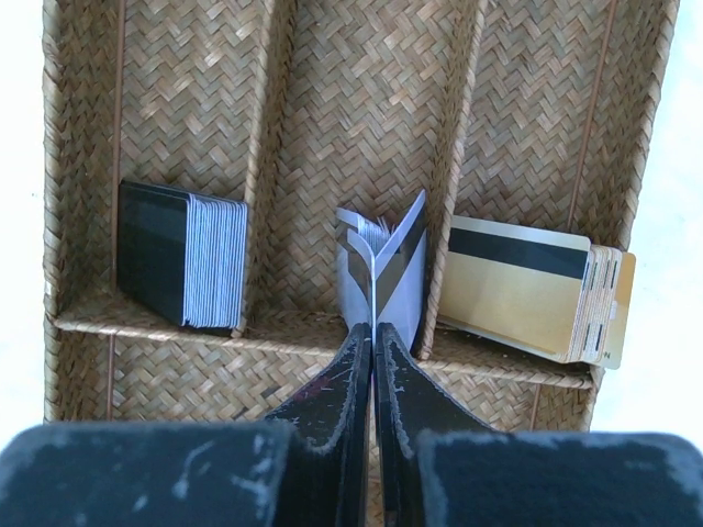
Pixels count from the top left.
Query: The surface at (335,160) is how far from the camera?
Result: 257 millimeters.
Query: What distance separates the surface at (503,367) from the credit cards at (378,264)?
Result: 85 millimeters.
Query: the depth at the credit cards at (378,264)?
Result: 187 millimeters.
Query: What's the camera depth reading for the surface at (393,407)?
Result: 83 millimeters.
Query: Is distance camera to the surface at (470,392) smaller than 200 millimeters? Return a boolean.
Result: False
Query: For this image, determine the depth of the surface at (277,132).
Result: 245 millimeters.
